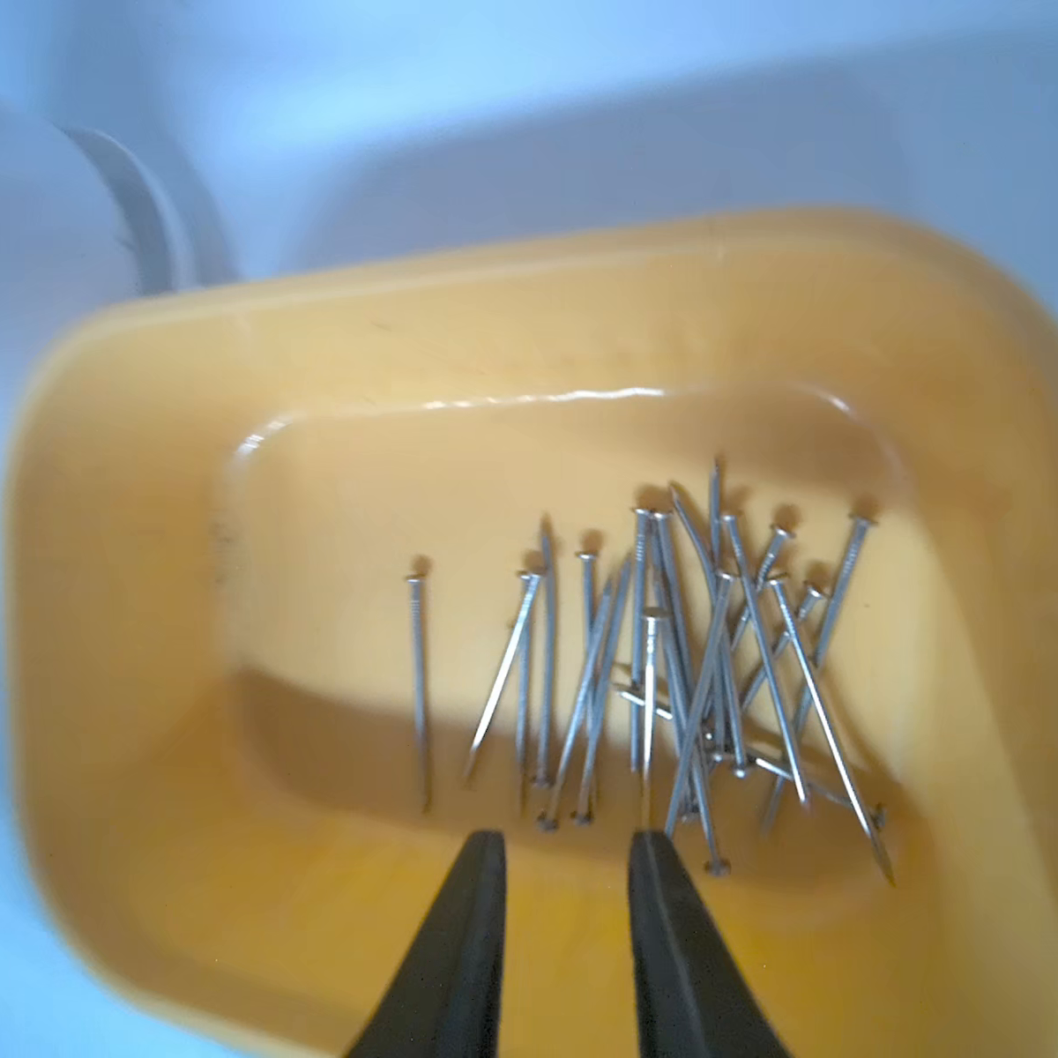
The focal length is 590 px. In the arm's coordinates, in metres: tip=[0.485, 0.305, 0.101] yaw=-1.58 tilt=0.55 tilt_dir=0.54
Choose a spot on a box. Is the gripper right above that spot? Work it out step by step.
Box: at (127, 642)
Going straight down, the gripper lands at: (647, 713)
Gap right in the picture ≈ -0.152 m
Gap up in the picture ≈ 0.015 m
Picture right, in the arm's axes = (cos(yaw), sin(yaw)) = (cos(-1.58), sin(-1.58)) = (-0.009, -1.000)
Picture up, in the arm's axes = (-sin(yaw), cos(yaw)) = (1.000, -0.009)
Move = gap right · picture right + gap up · picture up = -0.152 · (-0.009, -1.000) + 0.015 · (1.000, -0.009) = (0.016, 0.152) m
Goal = tip + move = (0.485, 0.305) + (0.016, 0.152) = (0.501, 0.457) m
Length of the move = √(0.016² + 0.152²) = 0.153 m
Lined up (within 0.02 m)? 0.153 ≥ 0.02, so no
